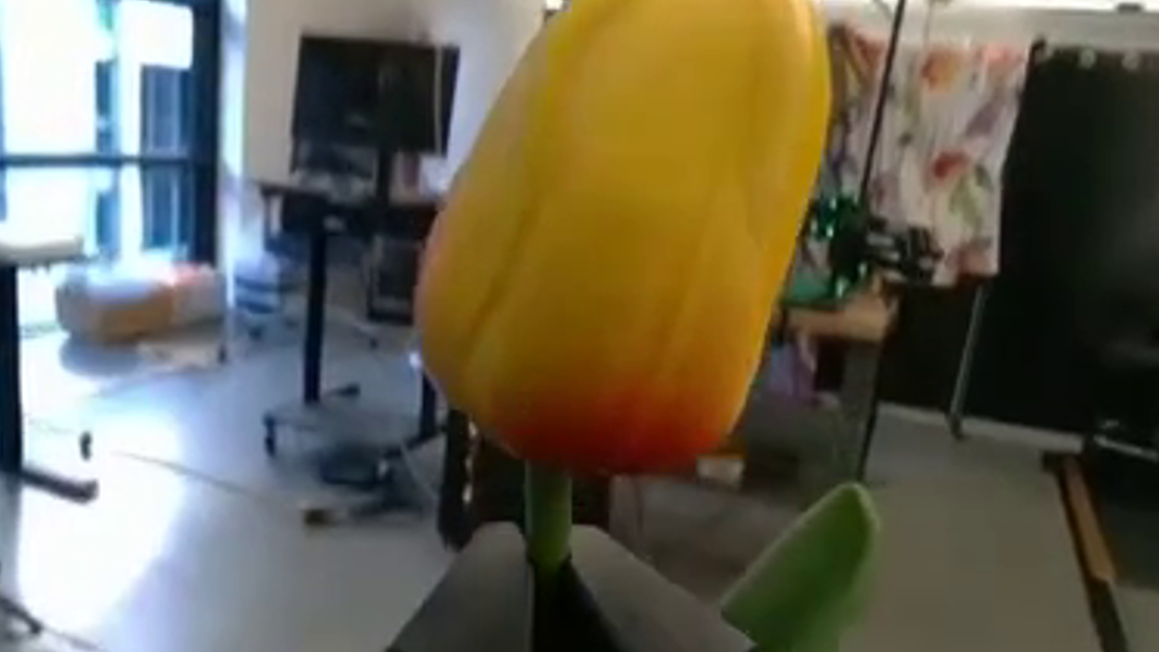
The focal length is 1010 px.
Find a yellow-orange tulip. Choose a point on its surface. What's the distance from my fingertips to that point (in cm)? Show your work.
Where the fingertips would meet: pixel (565, 568), depth ≈ 10.9 cm
Yellow-orange tulip: pixel (616, 231), depth ≈ 8.3 cm
Ahead = object depth - fingertip depth = 8.3 - 10.9 = -2.6 cm
Right of the fingertips ≈ 0.2 cm
Down from the fingertips ≈ -3.2 cm
Distance = √(ahead² + right² + down²) = √((-2.6)² + 0.2² + (-3.2)²) = 4.1 cm
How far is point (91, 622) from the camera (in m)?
2.47
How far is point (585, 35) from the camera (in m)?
0.09
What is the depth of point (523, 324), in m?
0.09
